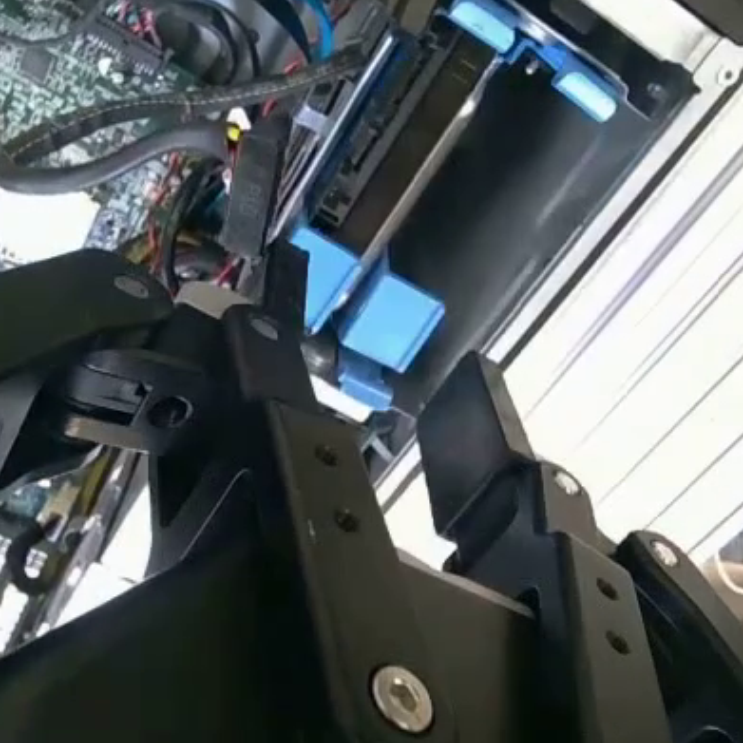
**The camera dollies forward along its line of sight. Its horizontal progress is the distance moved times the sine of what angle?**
32 deg.

